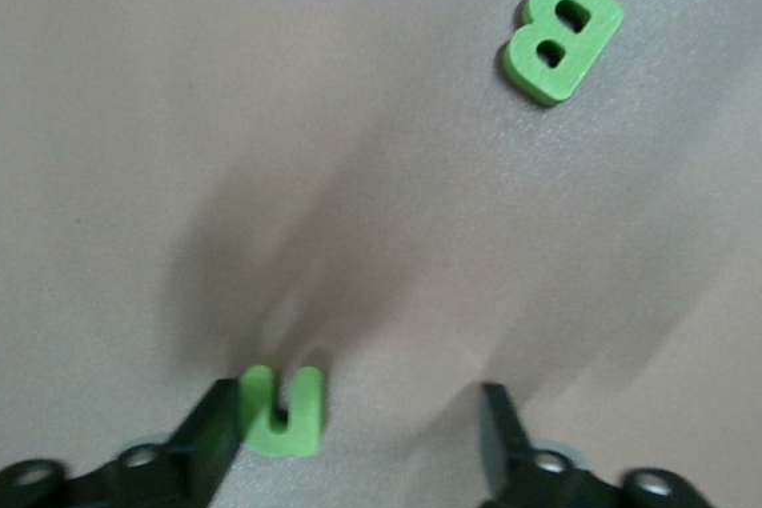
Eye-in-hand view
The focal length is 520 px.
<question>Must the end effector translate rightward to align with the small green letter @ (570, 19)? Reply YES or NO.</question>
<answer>YES</answer>
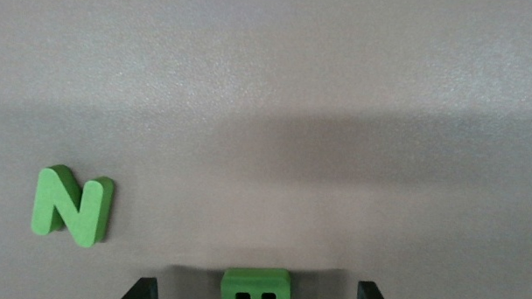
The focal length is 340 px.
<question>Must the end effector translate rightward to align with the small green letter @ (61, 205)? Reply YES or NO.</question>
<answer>NO</answer>
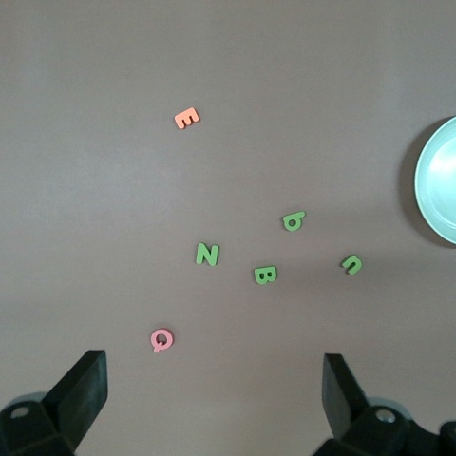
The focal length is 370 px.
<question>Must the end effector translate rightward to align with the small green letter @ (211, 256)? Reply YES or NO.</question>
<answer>NO</answer>
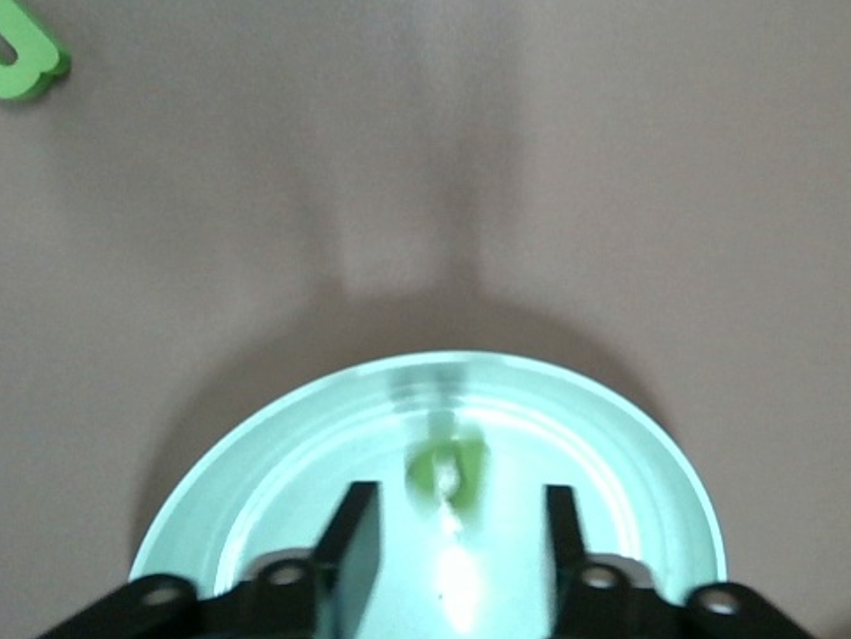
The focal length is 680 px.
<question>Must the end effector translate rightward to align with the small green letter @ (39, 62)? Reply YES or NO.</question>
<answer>NO</answer>
